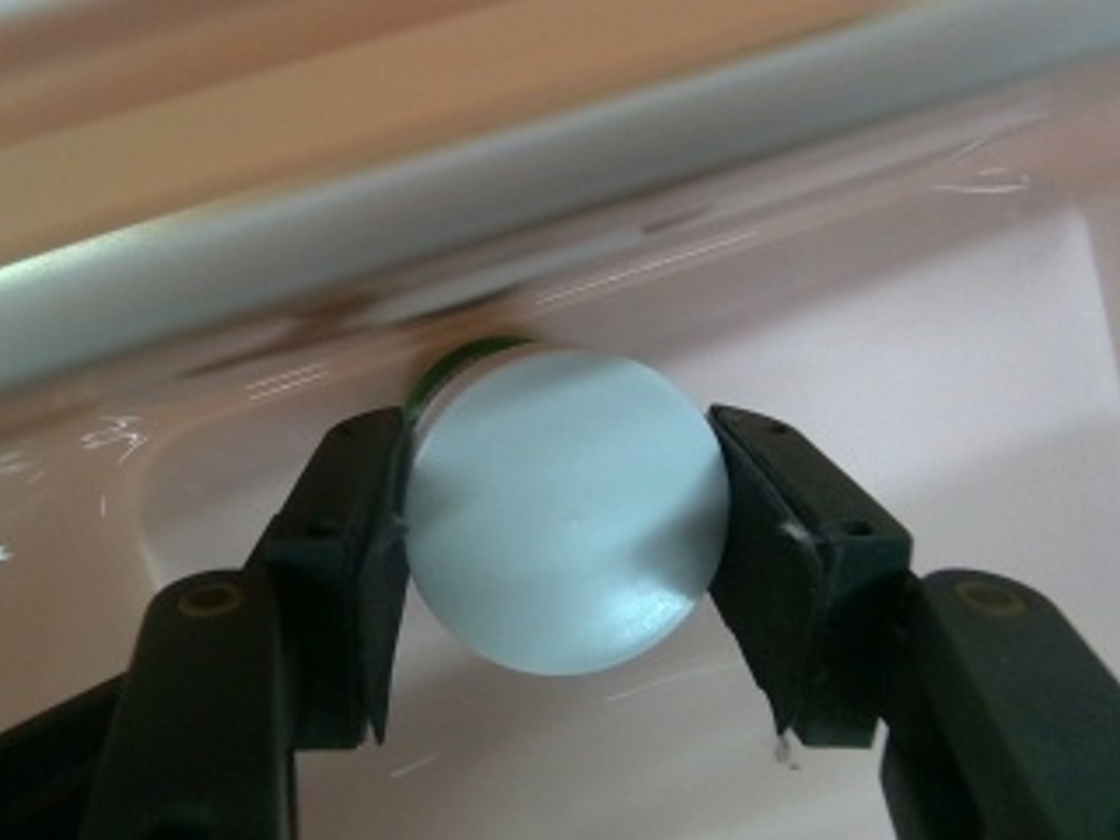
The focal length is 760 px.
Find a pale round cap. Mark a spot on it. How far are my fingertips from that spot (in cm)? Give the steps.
Where the fingertips would meet: pixel (548, 470), depth: about 11.4 cm
Pale round cap: pixel (565, 509), depth: about 8.9 cm
Ahead = object depth - fingertip depth = 8.9 - 11.4 = -2.5 cm
Right of the fingertips: about 0.0 cm
Down from the fingertips: about 0.3 cm
Straight-line distance = sqrt(ahead^2 + right^2 + down^2) = sqrt((-2.5)^2 + 0.0^2 + 0.3^2) = 2.5 cm
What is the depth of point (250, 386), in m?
0.142
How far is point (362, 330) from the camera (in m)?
0.142
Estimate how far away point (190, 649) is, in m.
0.062
